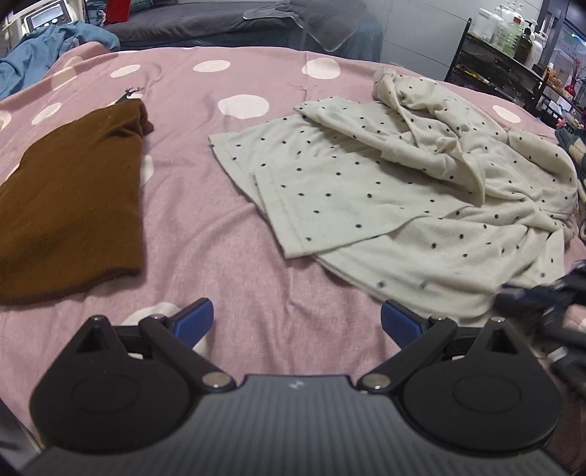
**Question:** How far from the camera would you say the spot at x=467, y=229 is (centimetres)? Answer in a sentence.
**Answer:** Looking through the camera, the spot at x=467, y=229 is about 18.1 cm away.

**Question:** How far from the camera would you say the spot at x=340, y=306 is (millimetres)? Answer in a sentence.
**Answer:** The spot at x=340, y=306 has a depth from the camera of 159 mm.

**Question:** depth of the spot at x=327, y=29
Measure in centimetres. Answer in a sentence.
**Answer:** The spot at x=327, y=29 is at a depth of 64.9 cm.

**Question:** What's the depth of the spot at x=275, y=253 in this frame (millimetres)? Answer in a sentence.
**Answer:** The spot at x=275, y=253 lies at roughly 176 mm from the camera.

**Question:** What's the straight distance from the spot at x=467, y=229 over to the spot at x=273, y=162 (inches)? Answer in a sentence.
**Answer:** The straight-line distance between the spot at x=467, y=229 and the spot at x=273, y=162 is 6.8 in.

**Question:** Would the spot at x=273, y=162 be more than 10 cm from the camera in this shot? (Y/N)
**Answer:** Y.

